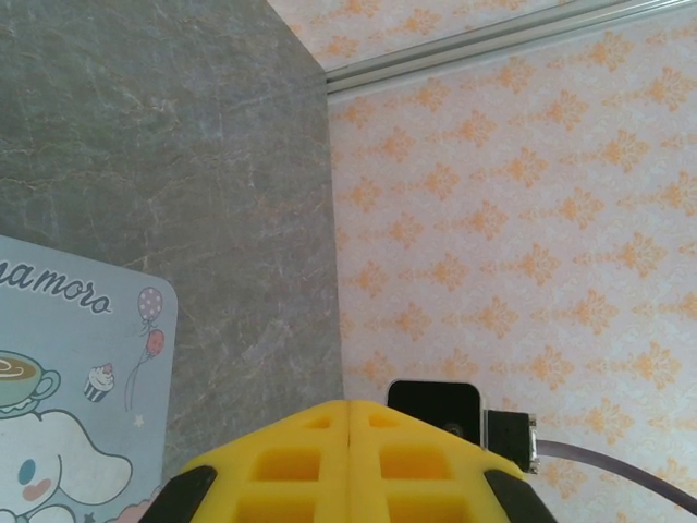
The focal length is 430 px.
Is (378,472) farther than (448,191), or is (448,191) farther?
(448,191)

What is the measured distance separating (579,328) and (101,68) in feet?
1.983

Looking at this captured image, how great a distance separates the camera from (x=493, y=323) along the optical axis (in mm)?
617

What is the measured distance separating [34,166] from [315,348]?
1.240 ft

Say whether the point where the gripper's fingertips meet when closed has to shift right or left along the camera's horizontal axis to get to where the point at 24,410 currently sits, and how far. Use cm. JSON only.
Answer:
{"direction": "left", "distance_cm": 11.7}

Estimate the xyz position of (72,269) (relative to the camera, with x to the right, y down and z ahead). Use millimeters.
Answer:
(-113, 3, 177)

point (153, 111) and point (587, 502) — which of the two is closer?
point (153, 111)

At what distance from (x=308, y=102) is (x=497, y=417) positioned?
53.6cm

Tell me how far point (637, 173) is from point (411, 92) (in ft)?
1.139

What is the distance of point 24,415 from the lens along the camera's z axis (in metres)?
0.155

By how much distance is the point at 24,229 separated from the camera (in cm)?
23.3

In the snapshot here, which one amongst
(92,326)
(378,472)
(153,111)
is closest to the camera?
(378,472)

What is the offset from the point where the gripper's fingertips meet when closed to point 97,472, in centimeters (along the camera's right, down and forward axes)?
(-10.5, 5.4, 8.5)

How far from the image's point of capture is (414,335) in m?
0.657

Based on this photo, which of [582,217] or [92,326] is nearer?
[92,326]

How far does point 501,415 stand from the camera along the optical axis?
0.565 ft

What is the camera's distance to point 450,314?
0.640m

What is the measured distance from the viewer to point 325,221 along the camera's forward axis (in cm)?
61.9

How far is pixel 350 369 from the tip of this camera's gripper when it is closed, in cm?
60.7

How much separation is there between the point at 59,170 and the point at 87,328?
12.7 cm

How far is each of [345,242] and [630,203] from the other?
40.7 cm

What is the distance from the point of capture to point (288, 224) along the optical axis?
51.4cm

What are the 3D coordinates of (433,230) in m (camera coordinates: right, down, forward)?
(0.140, -0.049, 0.660)

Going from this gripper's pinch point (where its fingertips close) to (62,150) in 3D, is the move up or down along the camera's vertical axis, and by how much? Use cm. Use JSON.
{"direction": "up", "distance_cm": 10.2}

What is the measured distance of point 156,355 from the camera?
21.3 centimetres

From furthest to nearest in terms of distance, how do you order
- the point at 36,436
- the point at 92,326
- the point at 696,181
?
the point at 696,181, the point at 92,326, the point at 36,436

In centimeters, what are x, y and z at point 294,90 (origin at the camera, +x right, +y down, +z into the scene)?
(-6.5, -22.9, 57.0)
